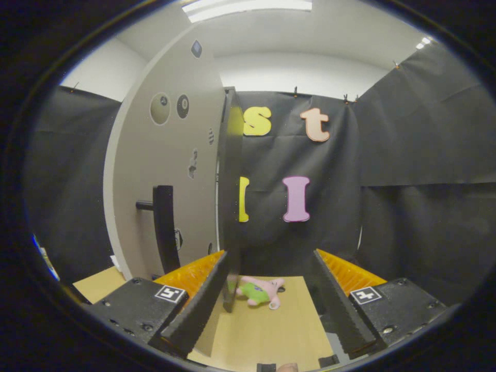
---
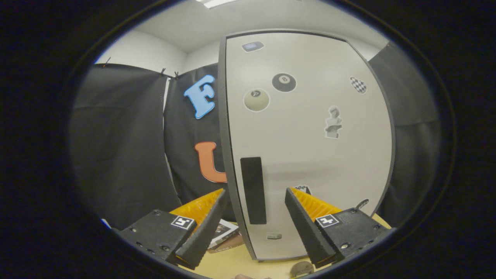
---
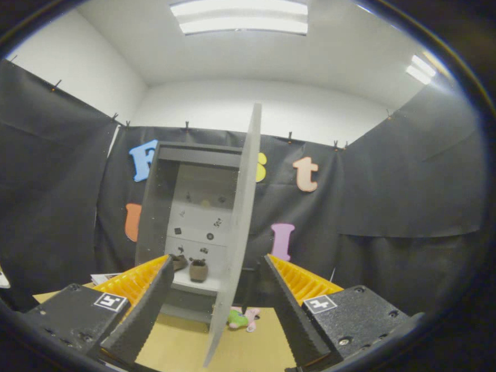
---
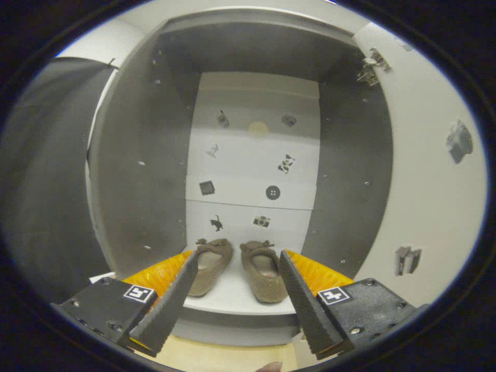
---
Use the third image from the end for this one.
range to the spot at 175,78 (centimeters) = 89
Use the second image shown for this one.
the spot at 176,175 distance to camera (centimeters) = 85
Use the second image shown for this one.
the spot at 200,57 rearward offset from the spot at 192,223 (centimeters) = 130
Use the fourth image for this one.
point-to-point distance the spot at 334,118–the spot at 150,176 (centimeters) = 40
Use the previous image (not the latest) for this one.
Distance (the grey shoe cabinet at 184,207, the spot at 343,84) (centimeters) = 245
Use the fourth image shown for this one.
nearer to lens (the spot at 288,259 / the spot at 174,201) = spot at 288,259
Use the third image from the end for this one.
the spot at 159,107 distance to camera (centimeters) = 77
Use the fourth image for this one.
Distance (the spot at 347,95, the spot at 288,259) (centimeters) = 35
